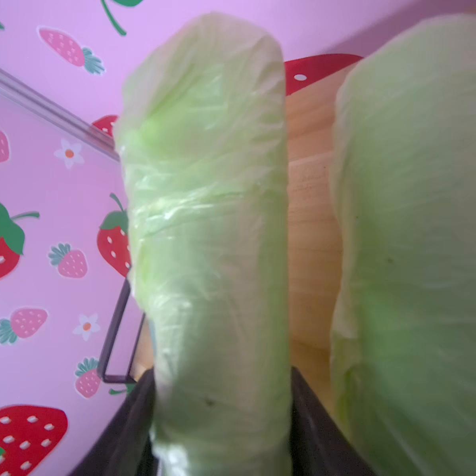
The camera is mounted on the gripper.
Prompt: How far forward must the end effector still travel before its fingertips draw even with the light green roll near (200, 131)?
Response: Approximately 20 millimeters.

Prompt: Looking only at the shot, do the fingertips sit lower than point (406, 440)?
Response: No.

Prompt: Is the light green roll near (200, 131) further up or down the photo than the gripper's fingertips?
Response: Up.

